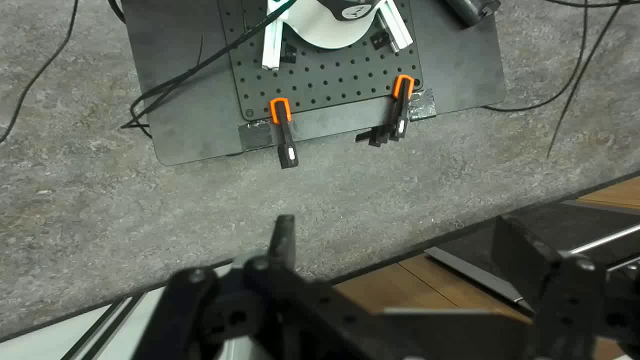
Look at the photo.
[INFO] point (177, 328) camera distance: 0.09 meters
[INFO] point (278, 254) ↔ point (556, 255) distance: 0.10 meters
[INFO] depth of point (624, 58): 1.57 meters
